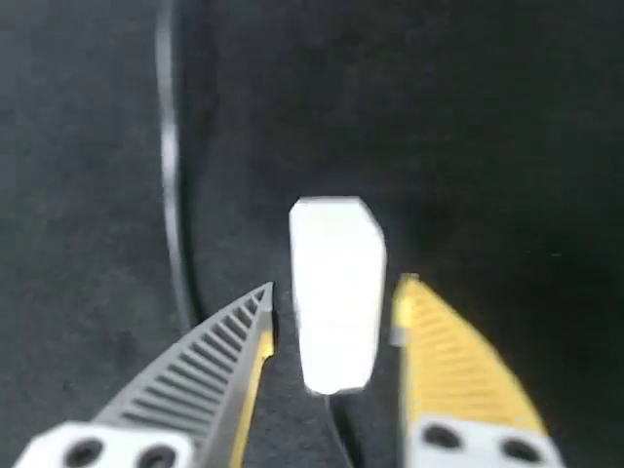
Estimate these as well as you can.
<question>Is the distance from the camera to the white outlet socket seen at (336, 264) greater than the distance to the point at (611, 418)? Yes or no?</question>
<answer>No.</answer>
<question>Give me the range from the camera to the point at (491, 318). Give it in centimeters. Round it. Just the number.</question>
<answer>14</answer>
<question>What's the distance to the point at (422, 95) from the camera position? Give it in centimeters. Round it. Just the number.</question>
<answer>12</answer>
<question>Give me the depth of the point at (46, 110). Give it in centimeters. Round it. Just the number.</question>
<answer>13</answer>
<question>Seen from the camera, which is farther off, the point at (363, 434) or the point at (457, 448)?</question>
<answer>point at (363, 434)</answer>
